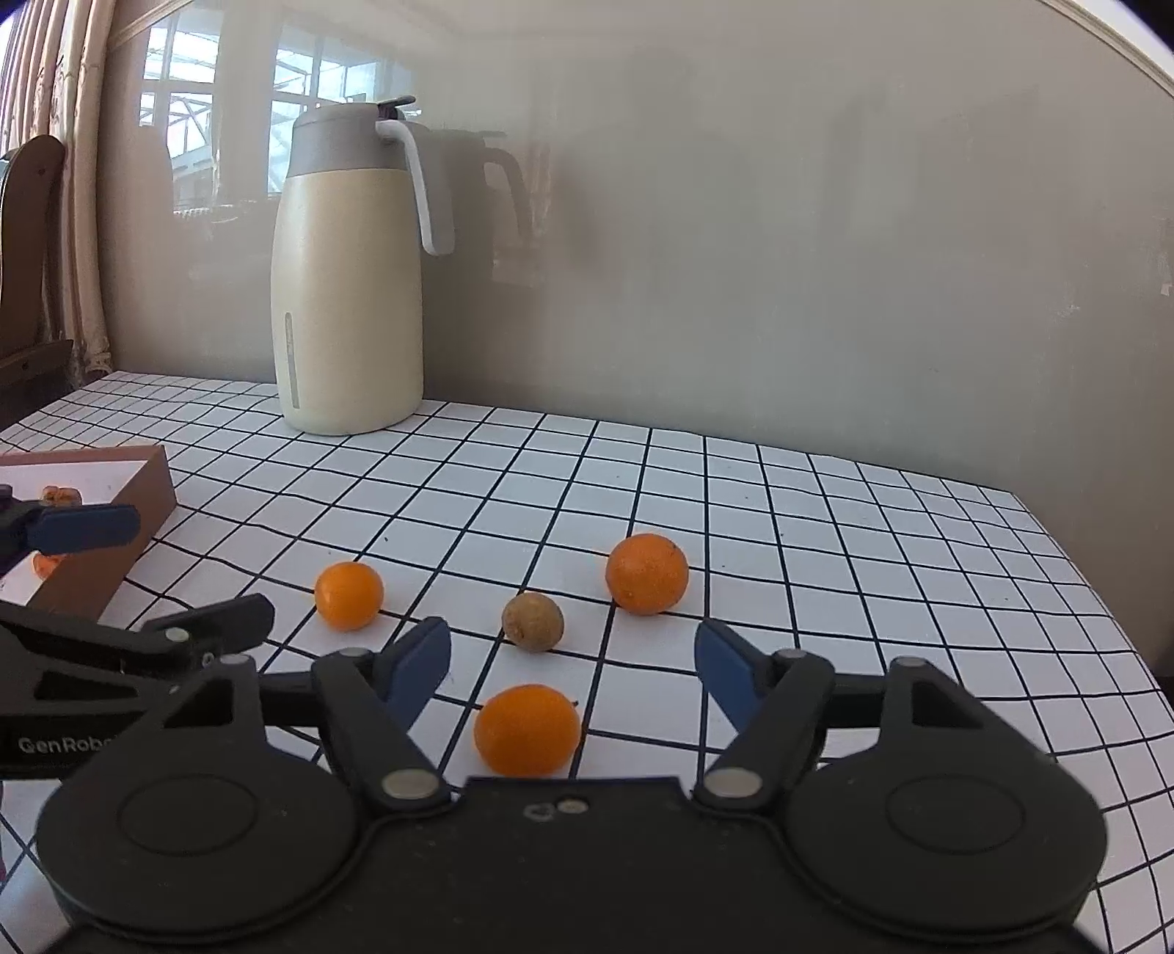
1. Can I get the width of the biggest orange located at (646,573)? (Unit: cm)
4.0 cm
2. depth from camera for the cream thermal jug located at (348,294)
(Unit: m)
0.371 m
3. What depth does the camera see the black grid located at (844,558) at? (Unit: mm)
317 mm
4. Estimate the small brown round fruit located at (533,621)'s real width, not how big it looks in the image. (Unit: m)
0.027 m
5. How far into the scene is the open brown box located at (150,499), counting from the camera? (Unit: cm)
27.5 cm
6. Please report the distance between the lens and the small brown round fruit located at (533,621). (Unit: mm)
228 mm
